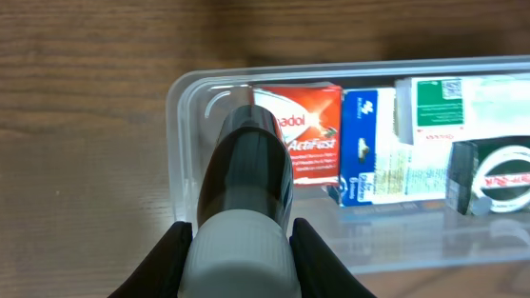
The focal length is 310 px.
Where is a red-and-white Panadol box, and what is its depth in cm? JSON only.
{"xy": [304, 104], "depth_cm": 24.0}
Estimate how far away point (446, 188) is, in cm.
26.8
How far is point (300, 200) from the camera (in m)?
0.29
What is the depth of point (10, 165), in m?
0.27
